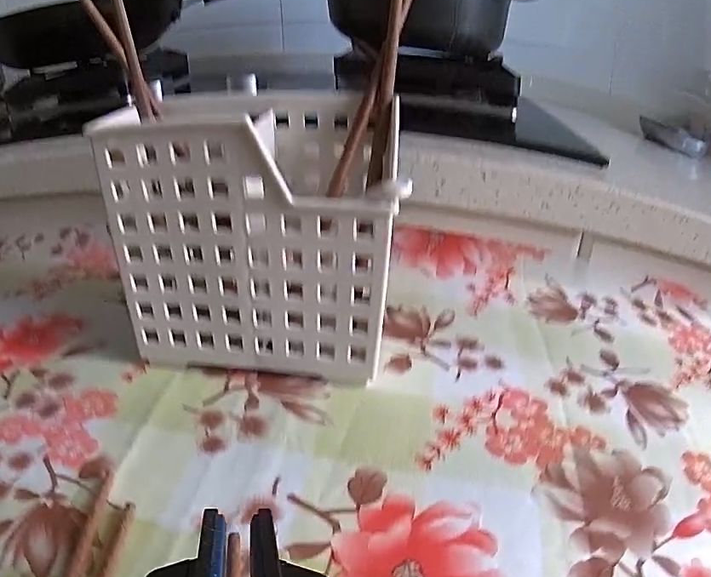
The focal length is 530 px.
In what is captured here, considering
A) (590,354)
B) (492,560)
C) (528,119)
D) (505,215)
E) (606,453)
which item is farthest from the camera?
(528,119)

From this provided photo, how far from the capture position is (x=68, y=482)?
213 millimetres

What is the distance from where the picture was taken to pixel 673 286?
0.427m

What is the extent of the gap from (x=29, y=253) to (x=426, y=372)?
1.251 ft

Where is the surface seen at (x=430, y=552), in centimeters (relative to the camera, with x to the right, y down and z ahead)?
(3.6, 10.8, 20.1)

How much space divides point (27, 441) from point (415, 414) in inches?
8.38

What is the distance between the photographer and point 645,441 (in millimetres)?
272

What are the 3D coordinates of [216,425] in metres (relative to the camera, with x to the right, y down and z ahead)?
(-0.071, 0.070, 0.259)

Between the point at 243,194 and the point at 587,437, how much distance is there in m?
0.224

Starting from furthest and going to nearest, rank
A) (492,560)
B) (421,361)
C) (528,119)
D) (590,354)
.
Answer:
(528,119) → (590,354) → (421,361) → (492,560)

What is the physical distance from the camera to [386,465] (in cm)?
24.3

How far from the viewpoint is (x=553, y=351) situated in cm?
34.4

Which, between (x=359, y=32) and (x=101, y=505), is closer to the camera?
(x=101, y=505)

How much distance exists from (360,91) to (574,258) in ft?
0.982

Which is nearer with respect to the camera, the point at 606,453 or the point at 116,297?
the point at 606,453

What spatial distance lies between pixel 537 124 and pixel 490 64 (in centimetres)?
9.1

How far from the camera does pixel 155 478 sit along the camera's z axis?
0.222 meters

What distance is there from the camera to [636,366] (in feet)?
1.112

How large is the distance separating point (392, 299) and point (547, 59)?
733 mm

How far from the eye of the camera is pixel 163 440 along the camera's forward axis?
0.246m

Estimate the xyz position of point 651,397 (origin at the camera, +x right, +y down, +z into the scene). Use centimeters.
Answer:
(20.3, 5.9, 30.9)

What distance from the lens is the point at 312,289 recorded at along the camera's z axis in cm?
26.3

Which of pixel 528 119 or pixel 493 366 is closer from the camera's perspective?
pixel 493 366
